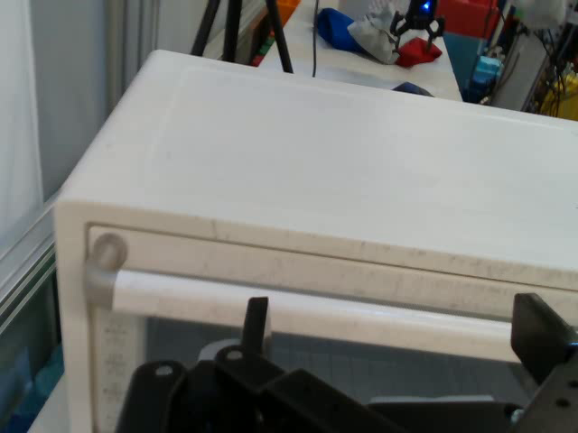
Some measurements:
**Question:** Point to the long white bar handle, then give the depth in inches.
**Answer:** (317, 311), 13.0 inches

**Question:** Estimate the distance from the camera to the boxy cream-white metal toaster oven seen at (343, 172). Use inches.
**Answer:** 17.5 inches.

